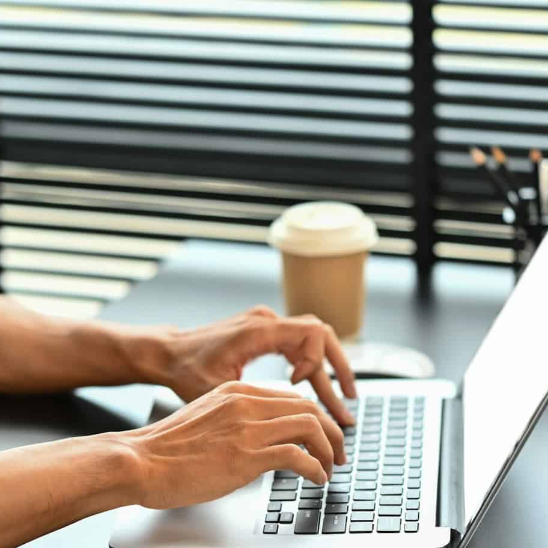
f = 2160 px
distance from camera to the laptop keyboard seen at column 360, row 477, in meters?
1.485 m
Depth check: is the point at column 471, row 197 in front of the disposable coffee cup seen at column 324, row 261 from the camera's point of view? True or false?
false
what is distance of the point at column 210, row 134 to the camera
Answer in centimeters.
224.5 cm
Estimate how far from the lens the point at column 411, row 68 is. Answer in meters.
2.078 m
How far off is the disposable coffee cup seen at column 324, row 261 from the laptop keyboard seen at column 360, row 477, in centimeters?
33.1 cm
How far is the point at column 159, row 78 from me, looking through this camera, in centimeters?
225.2 cm
